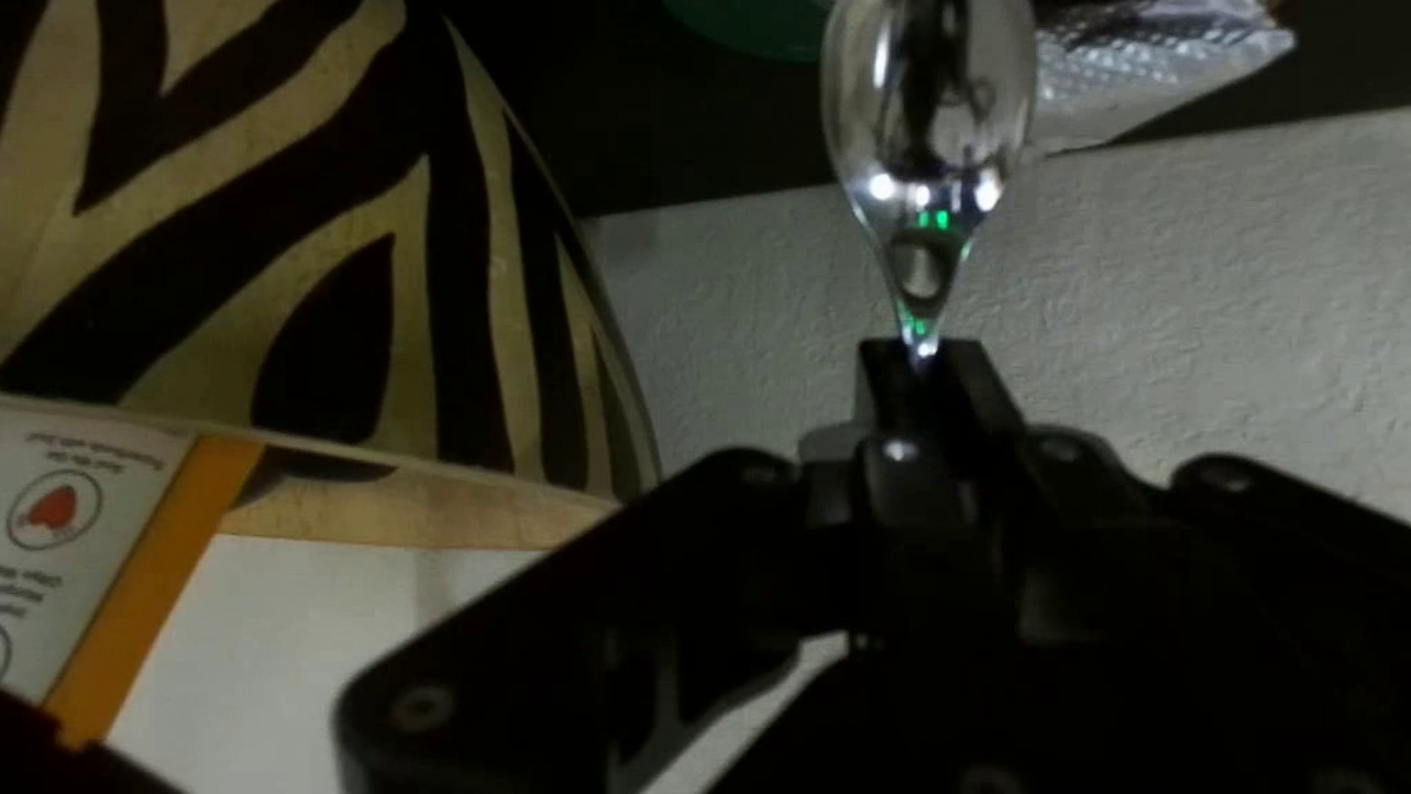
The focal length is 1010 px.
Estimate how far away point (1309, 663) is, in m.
0.083
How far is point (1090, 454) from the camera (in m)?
0.128
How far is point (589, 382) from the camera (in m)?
0.251
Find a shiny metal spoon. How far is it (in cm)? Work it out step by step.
Location: (926, 61)
Endpoints: (827, 136), (1025, 136)
Size in the image = 1025 - 827 = 198 px
Physical size ≈ 3.1 cm
Distance = focal length × physical size / size in the image = 1010 × 3.1 / 198 = 15.8 cm
